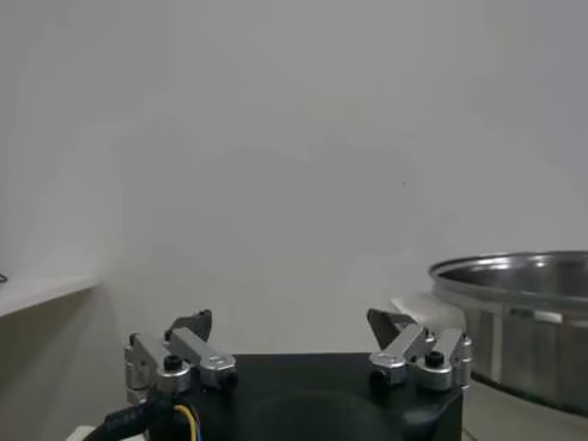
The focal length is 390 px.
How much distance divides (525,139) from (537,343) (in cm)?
48.5

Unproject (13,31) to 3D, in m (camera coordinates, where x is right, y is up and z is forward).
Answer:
(-0.514, 0.345, 0.687)

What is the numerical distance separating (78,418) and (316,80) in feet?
2.454

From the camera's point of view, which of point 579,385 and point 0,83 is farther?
point 0,83

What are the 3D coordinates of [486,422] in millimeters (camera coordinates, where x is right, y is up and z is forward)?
(146, -153, 303)

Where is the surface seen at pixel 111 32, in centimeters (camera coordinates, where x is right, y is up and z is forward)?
(-32.3, 33.2, 67.7)

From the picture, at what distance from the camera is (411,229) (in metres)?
0.659

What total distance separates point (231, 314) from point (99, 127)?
406mm

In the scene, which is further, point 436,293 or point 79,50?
point 79,50

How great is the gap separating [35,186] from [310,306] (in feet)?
1.788

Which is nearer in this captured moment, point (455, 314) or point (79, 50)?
point (455, 314)

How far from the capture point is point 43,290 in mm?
543

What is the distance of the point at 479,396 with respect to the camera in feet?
0.988

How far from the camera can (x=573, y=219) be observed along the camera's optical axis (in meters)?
0.647

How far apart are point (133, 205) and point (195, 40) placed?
0.307 meters

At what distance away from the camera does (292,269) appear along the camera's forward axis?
2.200ft

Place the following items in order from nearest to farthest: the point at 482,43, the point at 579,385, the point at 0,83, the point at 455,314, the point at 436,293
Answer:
the point at 579,385, the point at 455,314, the point at 436,293, the point at 482,43, the point at 0,83

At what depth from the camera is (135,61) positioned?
0.676 m

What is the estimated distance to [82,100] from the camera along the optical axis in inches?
26.89

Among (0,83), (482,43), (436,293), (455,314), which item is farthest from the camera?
(0,83)

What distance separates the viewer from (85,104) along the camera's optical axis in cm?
68.3

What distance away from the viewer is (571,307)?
0.248 m

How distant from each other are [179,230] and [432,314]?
47.7 cm
